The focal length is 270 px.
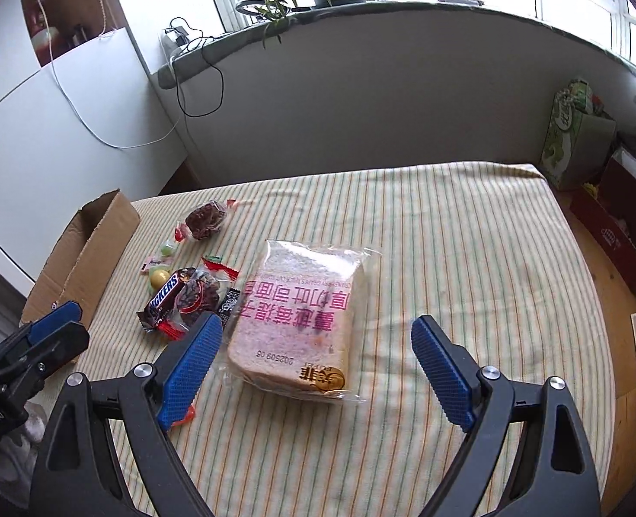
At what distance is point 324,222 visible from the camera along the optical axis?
0.260 meters

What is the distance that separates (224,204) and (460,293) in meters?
0.244

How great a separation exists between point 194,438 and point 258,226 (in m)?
0.218

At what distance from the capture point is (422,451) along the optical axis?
12.4cm

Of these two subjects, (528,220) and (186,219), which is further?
(186,219)

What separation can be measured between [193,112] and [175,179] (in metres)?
0.267

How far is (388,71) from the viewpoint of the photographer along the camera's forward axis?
1.574 feet

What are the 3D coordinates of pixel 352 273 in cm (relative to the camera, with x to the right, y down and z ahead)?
(2.3, 1.0, 17.8)

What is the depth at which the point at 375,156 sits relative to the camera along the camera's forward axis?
671 mm

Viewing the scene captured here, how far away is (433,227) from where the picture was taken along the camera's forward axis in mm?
225

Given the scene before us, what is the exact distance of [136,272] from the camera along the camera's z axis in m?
0.286

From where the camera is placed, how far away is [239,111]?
617 millimetres

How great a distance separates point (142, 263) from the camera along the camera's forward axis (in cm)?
29.3

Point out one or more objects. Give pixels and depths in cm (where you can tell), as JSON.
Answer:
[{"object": "bagged bread slice", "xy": [298, 321], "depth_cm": 16.1}, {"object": "red box", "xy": [616, 231]}, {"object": "green tissue box", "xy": [572, 135]}]

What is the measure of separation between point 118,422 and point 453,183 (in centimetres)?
42.0

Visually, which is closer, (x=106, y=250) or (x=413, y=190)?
(x=413, y=190)

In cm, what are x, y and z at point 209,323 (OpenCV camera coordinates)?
(-4.4, 2.7, 10.1)

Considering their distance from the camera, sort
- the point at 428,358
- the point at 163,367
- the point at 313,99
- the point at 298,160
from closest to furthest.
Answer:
the point at 163,367, the point at 428,358, the point at 313,99, the point at 298,160
